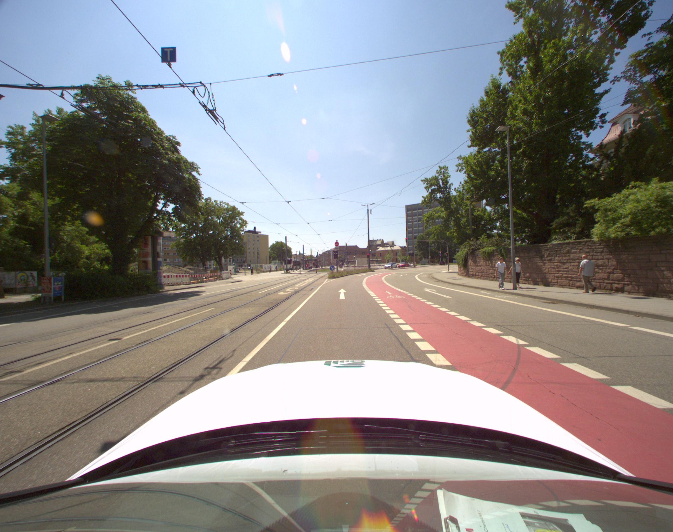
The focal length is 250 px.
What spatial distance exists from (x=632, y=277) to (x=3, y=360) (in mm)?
18535

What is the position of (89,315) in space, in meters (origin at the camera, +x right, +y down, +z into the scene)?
(-9.33, 1.86, 9.33)

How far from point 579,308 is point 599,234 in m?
4.63

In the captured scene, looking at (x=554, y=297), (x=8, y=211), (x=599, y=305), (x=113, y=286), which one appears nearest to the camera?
(x=599, y=305)

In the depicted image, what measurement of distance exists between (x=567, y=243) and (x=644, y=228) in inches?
128

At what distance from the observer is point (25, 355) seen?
4.83 metres

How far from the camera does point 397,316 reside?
7.59 meters

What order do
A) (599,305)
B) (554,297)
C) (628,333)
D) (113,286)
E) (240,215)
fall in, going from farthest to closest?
(240,215) → (113,286) → (554,297) → (599,305) → (628,333)

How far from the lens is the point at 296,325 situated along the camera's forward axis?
263 inches

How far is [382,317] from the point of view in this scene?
294 inches

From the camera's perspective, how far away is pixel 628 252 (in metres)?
10.0

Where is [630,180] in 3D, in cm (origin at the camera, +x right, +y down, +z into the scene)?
(1340, -384, 1167)

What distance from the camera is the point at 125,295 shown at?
15046 millimetres

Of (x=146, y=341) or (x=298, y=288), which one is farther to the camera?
(x=298, y=288)

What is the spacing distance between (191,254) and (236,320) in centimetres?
6694

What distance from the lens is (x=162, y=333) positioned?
6.12 m

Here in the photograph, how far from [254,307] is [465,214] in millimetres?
37548

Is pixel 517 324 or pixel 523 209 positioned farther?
pixel 523 209

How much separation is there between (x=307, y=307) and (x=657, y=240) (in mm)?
12863

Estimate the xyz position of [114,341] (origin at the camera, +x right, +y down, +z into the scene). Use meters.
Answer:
(-5.06, 1.70, 5.63)

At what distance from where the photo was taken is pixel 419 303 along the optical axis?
1006cm

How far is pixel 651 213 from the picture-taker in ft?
30.8

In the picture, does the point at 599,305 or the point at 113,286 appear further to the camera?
the point at 113,286
